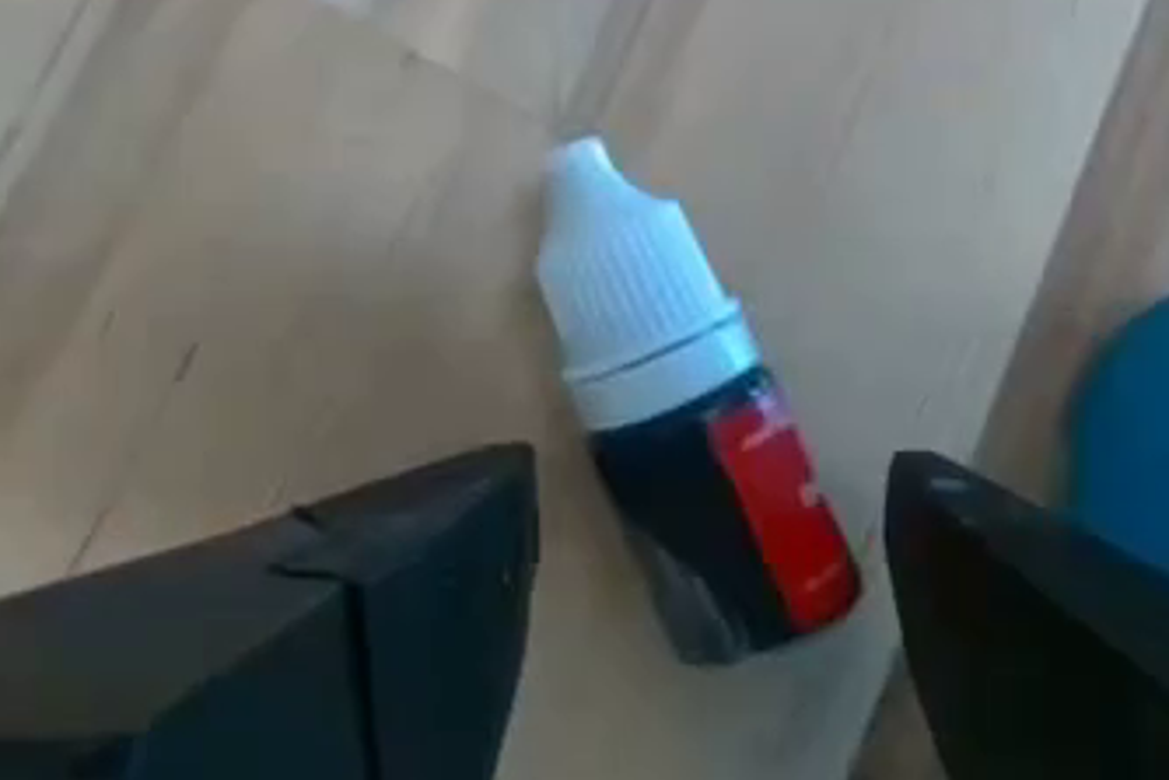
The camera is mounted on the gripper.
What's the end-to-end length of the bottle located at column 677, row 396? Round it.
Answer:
0.05 m.
